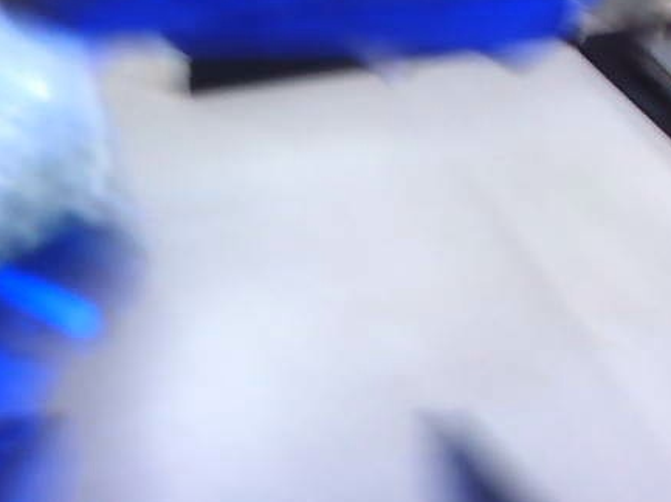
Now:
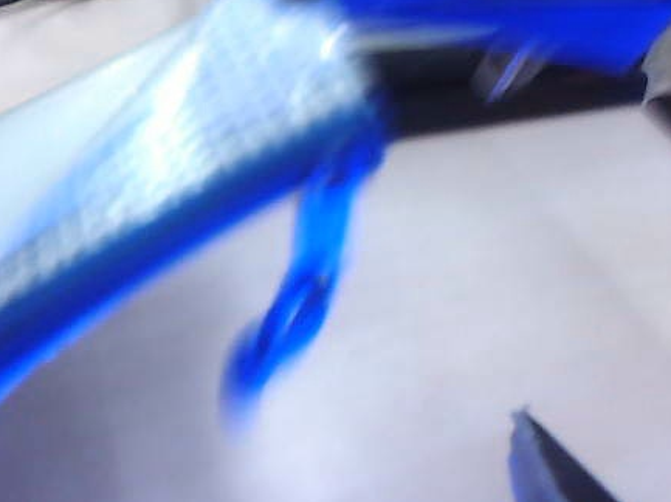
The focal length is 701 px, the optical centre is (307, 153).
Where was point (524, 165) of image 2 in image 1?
[460, 104]
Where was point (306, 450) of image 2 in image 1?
[233, 403]
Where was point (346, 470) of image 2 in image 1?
[275, 422]
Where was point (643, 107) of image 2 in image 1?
[578, 46]
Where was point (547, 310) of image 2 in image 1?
[483, 251]
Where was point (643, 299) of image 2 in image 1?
[577, 238]
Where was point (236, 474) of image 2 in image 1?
[157, 433]
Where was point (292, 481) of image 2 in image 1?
[218, 436]
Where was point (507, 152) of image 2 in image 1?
[443, 92]
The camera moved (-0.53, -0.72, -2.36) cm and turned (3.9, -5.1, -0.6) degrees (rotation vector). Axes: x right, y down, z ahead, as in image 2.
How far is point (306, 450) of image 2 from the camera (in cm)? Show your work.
Match in image 1: (233, 403)
Lens distortion: small
Without the rotation = (233, 403) rotated by (-3.9, 5.1, 0.6) degrees = (292, 456)
Parallax in x = 292 - 306 = -14 px
Pixels from centre = 292 - 307 = -15 px
Depth = (focal length · move right - pixels from centre · move ahead) / parallax = (701 · (-0.53) - (-15) · (-2.36)) / (-14) = (-371.53 - 35.4) / (-14) = -406.93 / (-14) = 29.1 cm
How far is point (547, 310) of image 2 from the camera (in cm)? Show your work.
Match in image 1: (483, 251)
Lens distortion: small
Without the rotation = (483, 251) rotated by (-3.9, 5.1, 0.6) degrees = (552, 306)
Parallax in x = 552 - 547 = 5 px, too small to triangulate
Estimated depth ≈ 36.6 cm
